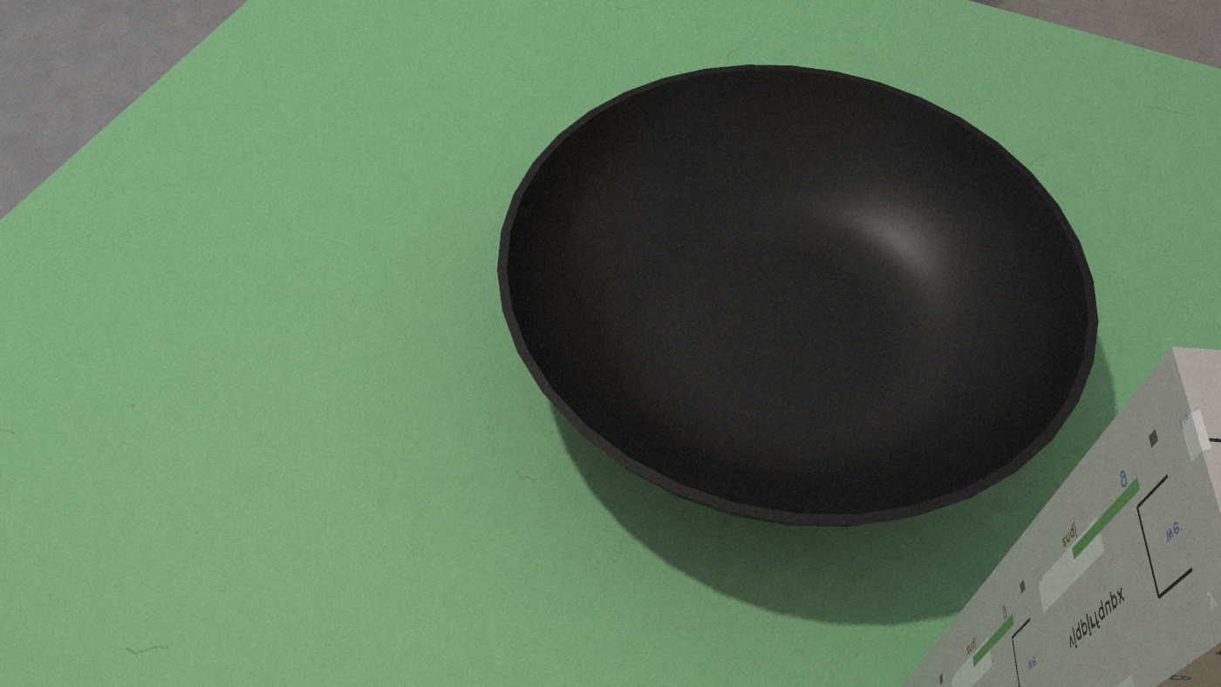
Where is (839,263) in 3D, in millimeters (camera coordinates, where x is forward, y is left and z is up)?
(365, -83, 29)

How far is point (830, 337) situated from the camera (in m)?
0.34

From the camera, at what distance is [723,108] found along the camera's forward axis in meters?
0.37

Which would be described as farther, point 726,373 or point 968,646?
point 726,373

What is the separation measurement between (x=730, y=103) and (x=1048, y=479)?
0.17 meters

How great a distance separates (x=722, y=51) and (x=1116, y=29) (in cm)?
186.8

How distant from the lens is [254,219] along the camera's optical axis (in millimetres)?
379

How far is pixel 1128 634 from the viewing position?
147mm

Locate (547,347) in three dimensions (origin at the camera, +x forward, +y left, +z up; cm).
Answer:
(31.4, 2.0, -0.1)

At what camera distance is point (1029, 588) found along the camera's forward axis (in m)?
0.18

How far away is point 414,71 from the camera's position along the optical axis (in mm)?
431

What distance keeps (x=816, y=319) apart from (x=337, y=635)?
0.19 meters

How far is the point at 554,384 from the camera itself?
0.30 metres

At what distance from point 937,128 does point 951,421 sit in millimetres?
110

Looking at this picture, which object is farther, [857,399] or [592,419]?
[857,399]

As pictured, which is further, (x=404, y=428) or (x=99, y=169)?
(x=99, y=169)

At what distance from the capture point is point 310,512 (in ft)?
1.01

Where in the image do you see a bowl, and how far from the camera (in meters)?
(797,295), 0.356 meters
